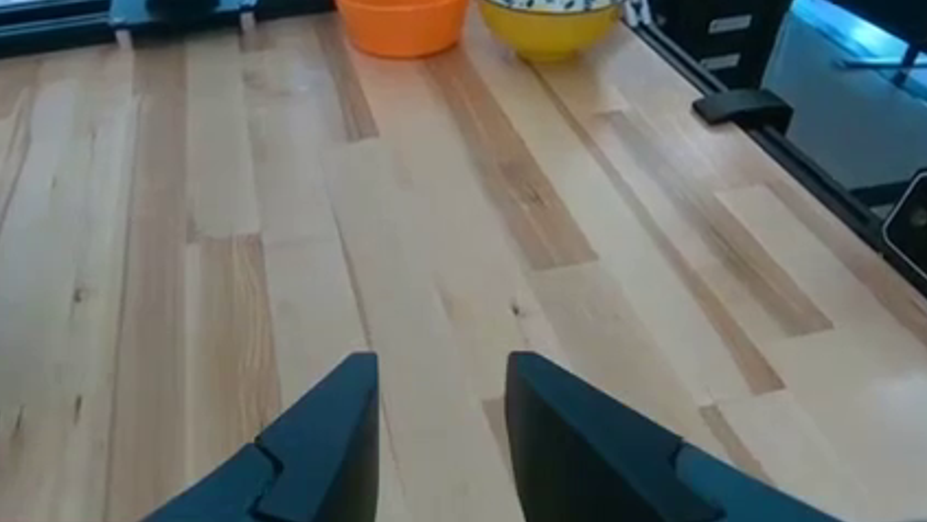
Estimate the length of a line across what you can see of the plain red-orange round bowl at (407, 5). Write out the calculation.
True size: about 10.1 cm
Opposite edges: (336, 5), (465, 5)
Size in the image = 465 - 336 = 129 px
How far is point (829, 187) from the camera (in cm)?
41.6
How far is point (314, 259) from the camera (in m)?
0.395
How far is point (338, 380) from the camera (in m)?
0.094
